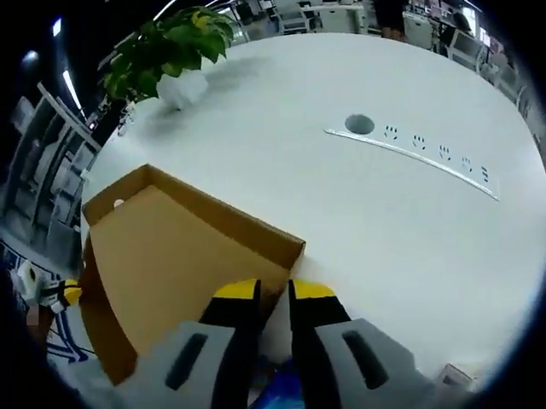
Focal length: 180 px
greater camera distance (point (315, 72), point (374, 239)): point (315, 72)
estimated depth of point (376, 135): 19.1 cm
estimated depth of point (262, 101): 29.5 cm
